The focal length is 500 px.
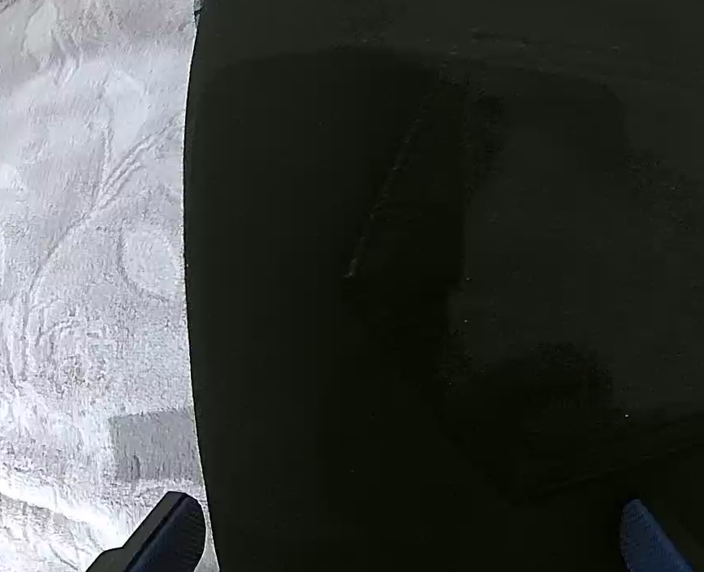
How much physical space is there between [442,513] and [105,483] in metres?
0.105

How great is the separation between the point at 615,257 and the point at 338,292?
3.13 inches

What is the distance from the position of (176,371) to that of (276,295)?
0.049 metres

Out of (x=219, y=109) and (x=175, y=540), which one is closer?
(x=175, y=540)

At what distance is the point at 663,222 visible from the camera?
5.28 inches

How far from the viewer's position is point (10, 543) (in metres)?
0.131

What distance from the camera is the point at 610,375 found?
0.121 meters

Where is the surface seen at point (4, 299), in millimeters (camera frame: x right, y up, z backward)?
(-128, 0, -152)

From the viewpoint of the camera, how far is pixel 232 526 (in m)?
0.109

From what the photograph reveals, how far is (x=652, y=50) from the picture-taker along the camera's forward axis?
15.0cm

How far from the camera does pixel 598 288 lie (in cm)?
12.7

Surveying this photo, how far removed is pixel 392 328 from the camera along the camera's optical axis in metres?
0.122

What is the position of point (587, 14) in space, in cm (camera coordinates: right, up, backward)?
(8.2, 10.4, -15.1)

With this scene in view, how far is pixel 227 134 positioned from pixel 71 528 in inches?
5.21

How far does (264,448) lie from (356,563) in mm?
36

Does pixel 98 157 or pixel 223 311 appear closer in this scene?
pixel 223 311

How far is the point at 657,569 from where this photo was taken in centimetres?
8.0

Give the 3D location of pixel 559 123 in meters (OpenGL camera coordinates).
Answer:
(0.061, 0.051, -0.138)

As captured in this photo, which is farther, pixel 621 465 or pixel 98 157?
pixel 98 157

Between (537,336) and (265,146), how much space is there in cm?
8.8

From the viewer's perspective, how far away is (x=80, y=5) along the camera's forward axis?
0.592 ft
